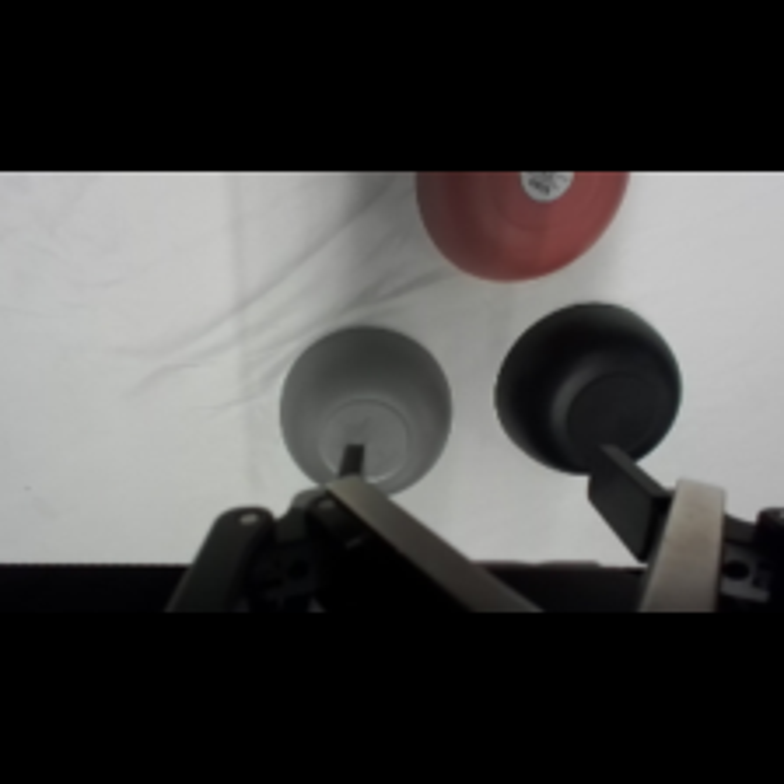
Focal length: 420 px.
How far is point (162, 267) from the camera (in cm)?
38.1
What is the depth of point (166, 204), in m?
0.364
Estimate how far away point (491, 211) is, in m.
0.335
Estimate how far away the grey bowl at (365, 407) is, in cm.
40.0
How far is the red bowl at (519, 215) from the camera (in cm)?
35.5
